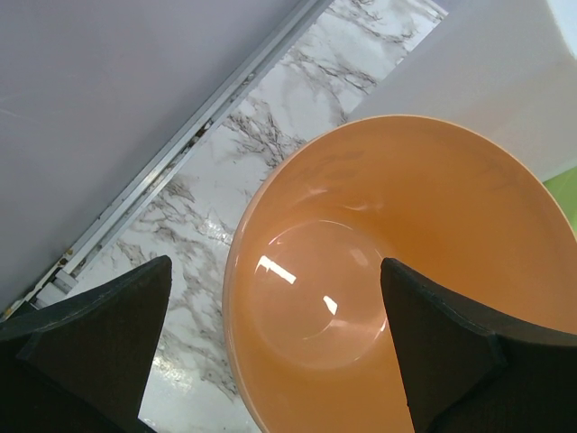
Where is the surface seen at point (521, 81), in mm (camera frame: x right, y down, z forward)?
(155, -94, 236)

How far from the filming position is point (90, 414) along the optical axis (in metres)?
0.089

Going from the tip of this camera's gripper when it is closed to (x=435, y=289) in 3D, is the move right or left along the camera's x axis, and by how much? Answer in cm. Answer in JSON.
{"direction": "right", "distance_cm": 5.0}

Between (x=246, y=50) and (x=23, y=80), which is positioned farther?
(x=246, y=50)

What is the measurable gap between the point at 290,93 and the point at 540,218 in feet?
1.143

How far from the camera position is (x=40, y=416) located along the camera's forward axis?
72 mm

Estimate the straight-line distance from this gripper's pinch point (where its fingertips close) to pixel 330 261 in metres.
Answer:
0.320

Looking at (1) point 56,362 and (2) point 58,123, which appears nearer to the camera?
(1) point 56,362

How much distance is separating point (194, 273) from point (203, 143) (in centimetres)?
16.6

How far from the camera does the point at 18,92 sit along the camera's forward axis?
0.777ft

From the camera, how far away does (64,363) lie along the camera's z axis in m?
0.078

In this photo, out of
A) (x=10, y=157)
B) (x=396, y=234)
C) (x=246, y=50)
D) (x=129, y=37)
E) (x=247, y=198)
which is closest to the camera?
(x=10, y=157)

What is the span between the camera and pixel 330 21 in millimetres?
522

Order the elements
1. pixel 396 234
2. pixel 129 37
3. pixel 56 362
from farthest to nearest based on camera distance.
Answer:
pixel 396 234, pixel 129 37, pixel 56 362

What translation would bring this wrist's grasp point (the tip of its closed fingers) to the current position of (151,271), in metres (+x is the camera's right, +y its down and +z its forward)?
(-0.044, -0.001, -0.023)

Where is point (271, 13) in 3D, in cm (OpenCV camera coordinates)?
(-2.8, -29.4, 49.8)

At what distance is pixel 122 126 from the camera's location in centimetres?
37.1

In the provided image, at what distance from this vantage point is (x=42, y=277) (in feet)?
1.389

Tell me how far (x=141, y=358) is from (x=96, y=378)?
28mm

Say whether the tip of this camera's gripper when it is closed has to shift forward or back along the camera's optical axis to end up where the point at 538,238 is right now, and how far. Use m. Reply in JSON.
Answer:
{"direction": "forward", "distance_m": 0.100}

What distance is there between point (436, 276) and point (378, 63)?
0.332 meters

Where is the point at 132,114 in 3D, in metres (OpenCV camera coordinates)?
(-0.169, -0.114, 0.374)

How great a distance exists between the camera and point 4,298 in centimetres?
39.4

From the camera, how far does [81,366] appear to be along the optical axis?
85 millimetres

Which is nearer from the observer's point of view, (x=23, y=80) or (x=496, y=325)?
(x=496, y=325)

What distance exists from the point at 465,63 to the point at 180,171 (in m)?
0.330

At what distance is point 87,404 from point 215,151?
15.58 inches
